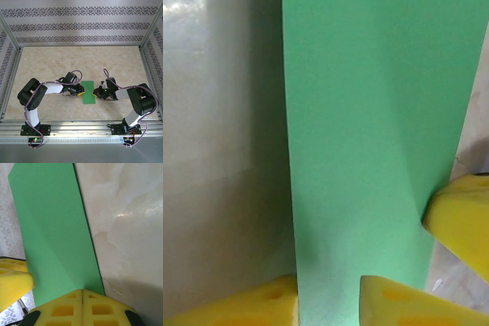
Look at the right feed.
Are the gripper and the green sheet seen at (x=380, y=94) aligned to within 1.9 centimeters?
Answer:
no
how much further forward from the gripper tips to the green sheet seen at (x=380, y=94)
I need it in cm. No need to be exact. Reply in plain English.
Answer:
Approximately 3 centimeters.
